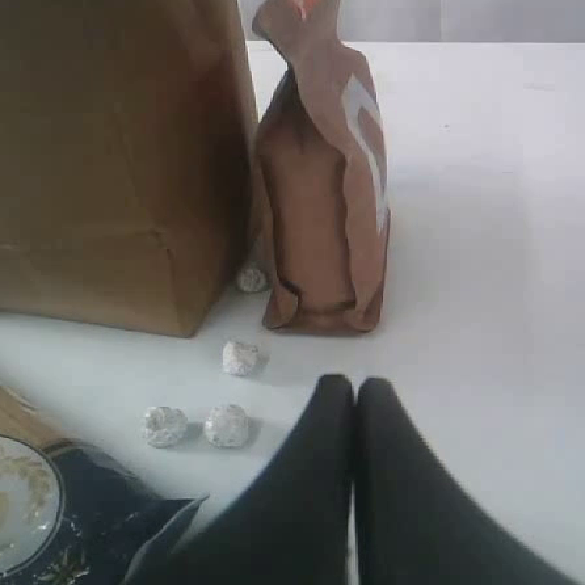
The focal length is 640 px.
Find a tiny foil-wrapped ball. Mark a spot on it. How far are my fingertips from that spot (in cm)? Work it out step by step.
Where the fingertips would meet: pixel (351, 422), depth ~ 12.0 cm
Tiny foil-wrapped ball: pixel (228, 424), depth ~ 30.9 cm
Ahead = object depth - fingertip depth = 30.9 - 12.0 = 18.9 cm
Right of the fingertips ~ -5.9 cm
Down from the fingertips ~ 5.1 cm
Total distance = sqrt(ahead**2 + right**2 + down**2) = sqrt(18.9**2 + (-5.9)**2 + 5.1**2) = 20.4 cm
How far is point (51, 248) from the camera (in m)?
0.346
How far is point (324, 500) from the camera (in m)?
0.076
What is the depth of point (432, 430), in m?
0.316
